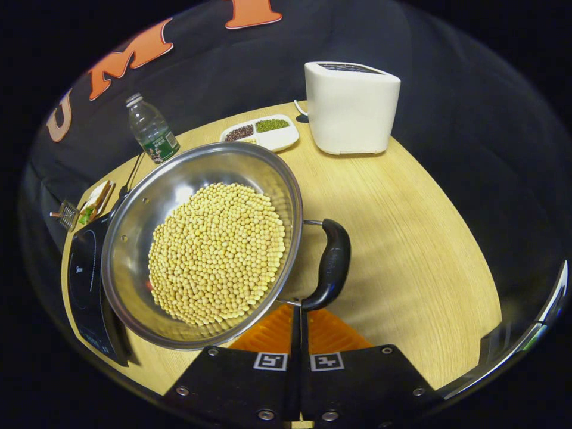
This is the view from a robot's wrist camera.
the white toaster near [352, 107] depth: 20 centimetres
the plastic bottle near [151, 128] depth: 23 centimetres
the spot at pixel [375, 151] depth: 27 centimetres
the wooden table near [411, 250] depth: 18 centimetres
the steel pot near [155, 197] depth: 24 centimetres
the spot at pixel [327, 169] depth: 28 centimetres
